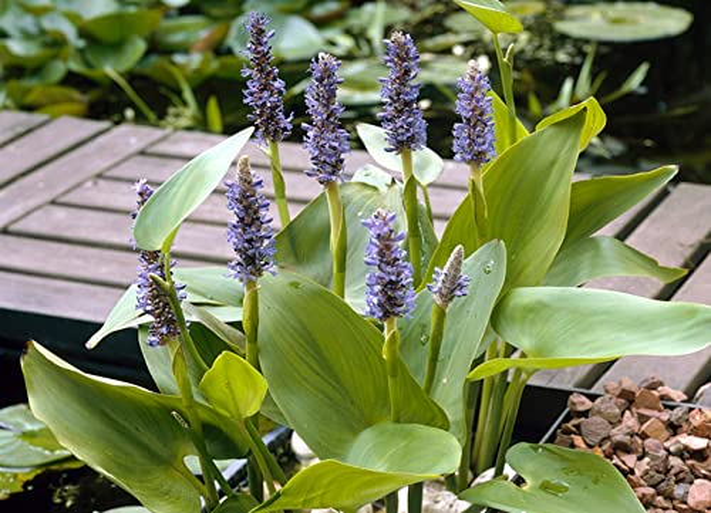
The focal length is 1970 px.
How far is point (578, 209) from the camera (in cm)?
155.8
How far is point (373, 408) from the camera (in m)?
1.376
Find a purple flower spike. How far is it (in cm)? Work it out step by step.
Position in the image: (151, 290)
Endpoints: (138, 181), (162, 344)
Size in pixels = √((162 − 138)² + (344 − 181)²) = 165 px
Real size ≈ 11.3 cm
Depth = focal length × real size ÷ size in pixels = 1970 × 11.3 ÷ 165 = 134.9 cm
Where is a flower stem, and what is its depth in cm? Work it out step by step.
Position in the image: (411, 216)
Endpoints: (405, 148), (417, 286)
Size in pixels = √((417 − 405)² + (286 − 148)²) = 139 px
Real size ≈ 10.5 cm
Depth = focal length × real size ÷ size in pixels = 1970 × 10.5 ÷ 139 = 148.8 cm
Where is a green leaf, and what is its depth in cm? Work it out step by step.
Position in the image: (370, 469)
Endpoints: (255, 510), (454, 439)
Size in pixels = √((454 − 255)² + (510 − 439)²) = 211 px
Real size ≈ 13.8 cm
Depth = focal length × real size ÷ size in pixels = 1970 × 13.8 ÷ 211 = 128.8 cm
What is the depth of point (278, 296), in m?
1.396
